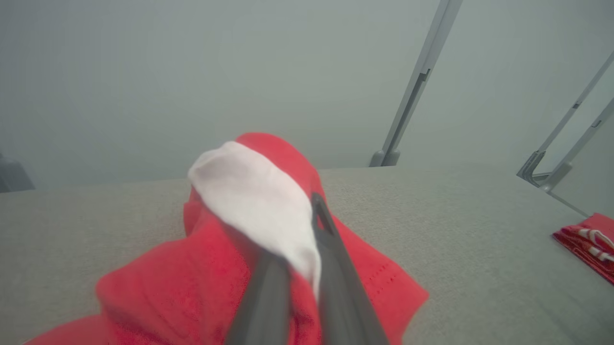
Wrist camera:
- Determine whether point column 267, row 102 is positioned at a distance of less than 0.3 m from the camera.
- no
- Nearer to camera: point column 374, row 45, or point column 182, row 93?
- point column 182, row 93
- Identify whichever of point column 547, row 137 and point column 113, row 204 lies farther from the camera.
- point column 547, row 137
